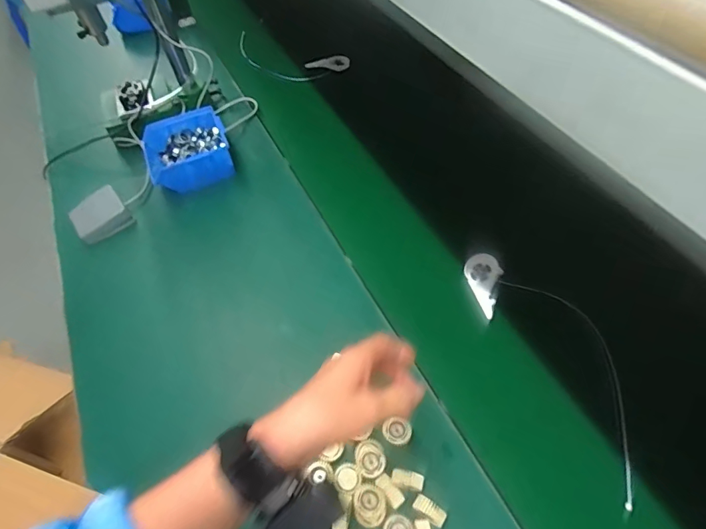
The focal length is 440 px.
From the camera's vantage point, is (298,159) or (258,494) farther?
(298,159)

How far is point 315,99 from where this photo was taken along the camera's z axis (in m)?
0.892

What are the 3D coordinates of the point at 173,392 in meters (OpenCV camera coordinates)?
(-0.300, 0.213, 0.733)

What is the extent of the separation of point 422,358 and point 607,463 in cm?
21.4

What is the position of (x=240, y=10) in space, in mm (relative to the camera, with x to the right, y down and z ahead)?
(-266, -598, 1035)

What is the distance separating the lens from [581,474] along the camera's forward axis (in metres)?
0.451

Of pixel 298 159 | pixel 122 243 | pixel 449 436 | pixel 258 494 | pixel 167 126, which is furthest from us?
pixel 298 159

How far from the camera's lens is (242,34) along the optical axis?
95.8 cm

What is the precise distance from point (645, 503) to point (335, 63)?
2.722 ft

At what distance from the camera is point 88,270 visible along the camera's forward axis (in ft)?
2.002

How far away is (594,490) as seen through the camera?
44.0cm

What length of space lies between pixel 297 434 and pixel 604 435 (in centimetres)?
36.0

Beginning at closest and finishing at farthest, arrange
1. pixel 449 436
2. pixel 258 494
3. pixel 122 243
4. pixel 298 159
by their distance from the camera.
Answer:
pixel 258 494, pixel 449 436, pixel 122 243, pixel 298 159

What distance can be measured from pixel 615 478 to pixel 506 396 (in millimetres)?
126

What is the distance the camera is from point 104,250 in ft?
2.020

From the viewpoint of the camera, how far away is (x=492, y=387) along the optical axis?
20.28 inches

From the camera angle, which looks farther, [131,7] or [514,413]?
[131,7]

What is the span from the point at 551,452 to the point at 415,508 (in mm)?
169

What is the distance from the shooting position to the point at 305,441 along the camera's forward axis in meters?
0.279

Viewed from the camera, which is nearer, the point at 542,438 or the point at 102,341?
the point at 542,438

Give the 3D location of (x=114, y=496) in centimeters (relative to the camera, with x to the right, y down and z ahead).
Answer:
(-14.6, 14.1, 26.7)

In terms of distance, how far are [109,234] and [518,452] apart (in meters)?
0.600

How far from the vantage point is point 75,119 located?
0.816 meters
